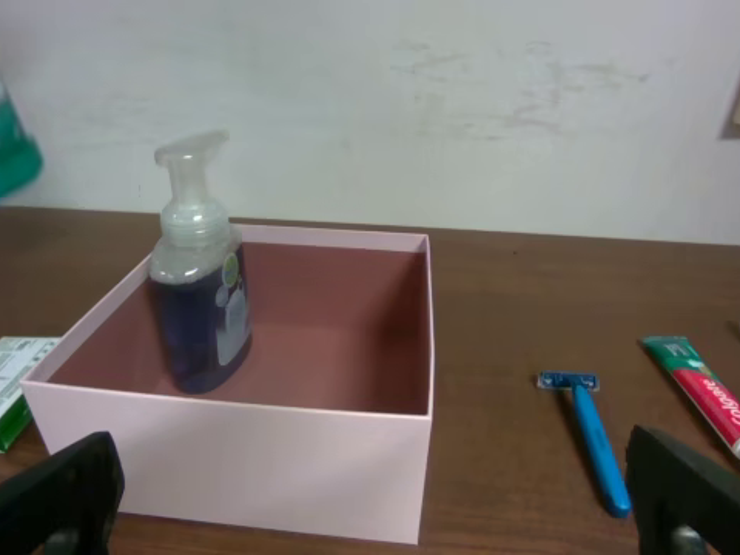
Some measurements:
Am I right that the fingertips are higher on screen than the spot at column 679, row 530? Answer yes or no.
yes
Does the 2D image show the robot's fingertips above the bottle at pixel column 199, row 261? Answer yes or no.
no
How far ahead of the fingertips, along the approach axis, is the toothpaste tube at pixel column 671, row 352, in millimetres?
260 millimetres
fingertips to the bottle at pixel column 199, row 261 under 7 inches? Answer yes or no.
no
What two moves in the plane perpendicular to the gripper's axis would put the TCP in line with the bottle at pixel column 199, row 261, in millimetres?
103 millimetres to the left, 51 millimetres down
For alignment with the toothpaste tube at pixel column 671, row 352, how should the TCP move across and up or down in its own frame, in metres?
0.242 metres to the right, 0.145 metres down
